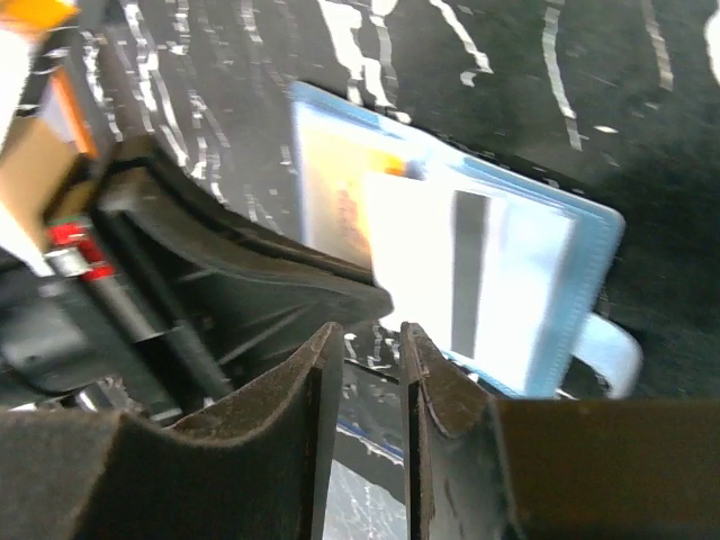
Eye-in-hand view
Distance, the surface at (x=448, y=352) to the surface at (x=273, y=289), in centimeters? No need to be exact. Say it as you would aloud.
=> Nine centimetres.
Depth reading at the surface at (x=446, y=46), in centimeters? No need to be exact. Say it as you would aloud.
=> Sixteen centimetres.
Check which of the surface at (x=172, y=86) and the surface at (x=142, y=149) is farther from the camera.
=> The surface at (x=172, y=86).
Work out how far the surface at (x=3, y=190) is from the camera's viewpoint. In centimeters, please. No need to be exact. Say it as you would aloud.
=> Fourteen centimetres.
farther from camera: the surface at (x=448, y=352) than the surface at (x=273, y=289)? Write 1 for yes and 0 for no.
=> 1
In the actual world, the surface at (x=446, y=46) is how far from the surface at (x=172, y=86), in centimeters? No need to be exact. Say it as you would aloud.
=> Twenty-two centimetres.
